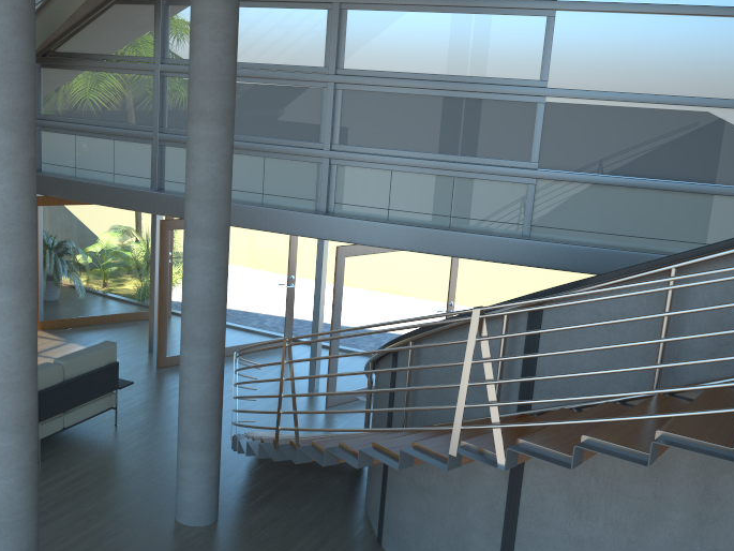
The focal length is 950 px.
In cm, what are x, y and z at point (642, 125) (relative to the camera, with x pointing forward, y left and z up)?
(1027, -290, 157)

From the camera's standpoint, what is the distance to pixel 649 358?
562 centimetres

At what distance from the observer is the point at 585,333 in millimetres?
5880

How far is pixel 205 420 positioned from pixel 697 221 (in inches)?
224

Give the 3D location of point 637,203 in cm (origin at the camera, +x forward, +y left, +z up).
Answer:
(1042, -289, 77)

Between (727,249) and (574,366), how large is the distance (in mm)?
1215

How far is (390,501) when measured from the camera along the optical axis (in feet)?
25.8

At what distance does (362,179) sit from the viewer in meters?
11.3

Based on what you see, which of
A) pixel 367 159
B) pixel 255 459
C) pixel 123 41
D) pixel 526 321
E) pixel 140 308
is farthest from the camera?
pixel 140 308

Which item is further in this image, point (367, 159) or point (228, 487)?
point (367, 159)

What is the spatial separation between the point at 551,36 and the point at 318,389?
5.04 metres

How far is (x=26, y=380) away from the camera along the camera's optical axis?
5723mm

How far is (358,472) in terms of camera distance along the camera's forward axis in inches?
377

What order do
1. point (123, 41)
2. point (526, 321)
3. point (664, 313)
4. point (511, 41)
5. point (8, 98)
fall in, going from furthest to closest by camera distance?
point (123, 41) → point (511, 41) → point (526, 321) → point (8, 98) → point (664, 313)

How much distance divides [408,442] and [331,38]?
6663 millimetres

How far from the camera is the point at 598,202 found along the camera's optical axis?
34.5ft

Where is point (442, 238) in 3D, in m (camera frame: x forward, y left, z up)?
(10.82, -0.84, 0.41)

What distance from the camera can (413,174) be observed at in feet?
36.5

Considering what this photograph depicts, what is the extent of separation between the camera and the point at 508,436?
5222mm

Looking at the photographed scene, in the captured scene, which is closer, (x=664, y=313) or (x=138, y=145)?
(x=664, y=313)

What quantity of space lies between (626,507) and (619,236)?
5185mm

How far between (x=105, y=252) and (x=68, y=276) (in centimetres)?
67

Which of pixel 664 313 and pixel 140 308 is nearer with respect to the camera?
pixel 664 313
